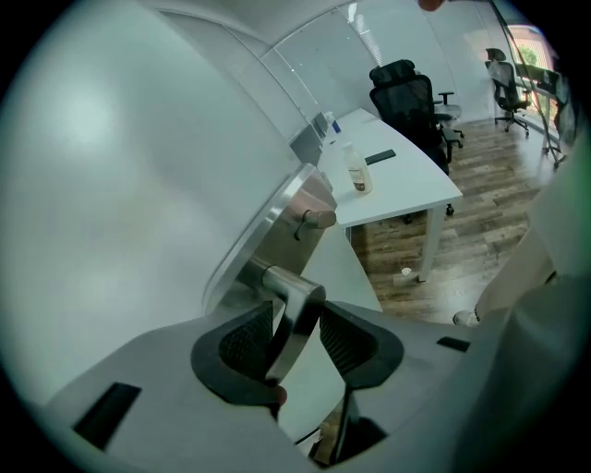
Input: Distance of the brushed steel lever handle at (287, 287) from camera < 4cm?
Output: No
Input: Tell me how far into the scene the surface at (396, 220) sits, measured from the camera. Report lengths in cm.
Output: 109.1cm
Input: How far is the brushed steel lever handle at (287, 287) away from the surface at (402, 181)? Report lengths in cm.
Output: 55.0cm
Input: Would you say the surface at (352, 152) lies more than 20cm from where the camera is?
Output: Yes
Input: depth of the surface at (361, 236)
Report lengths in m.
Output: 1.227m
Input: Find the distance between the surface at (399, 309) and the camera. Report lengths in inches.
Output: 28.4in
